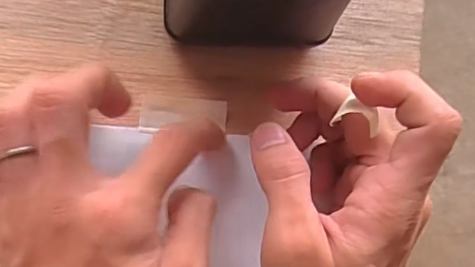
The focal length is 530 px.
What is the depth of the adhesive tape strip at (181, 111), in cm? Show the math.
Opposite edges: (140, 114), (226, 114)
True span: about 4.2 cm
Span in pixels = 226 - 140 = 86 px
Depth = focal length * true span / span in pixels = 530 * 4.2 / 86 = 25.9 cm
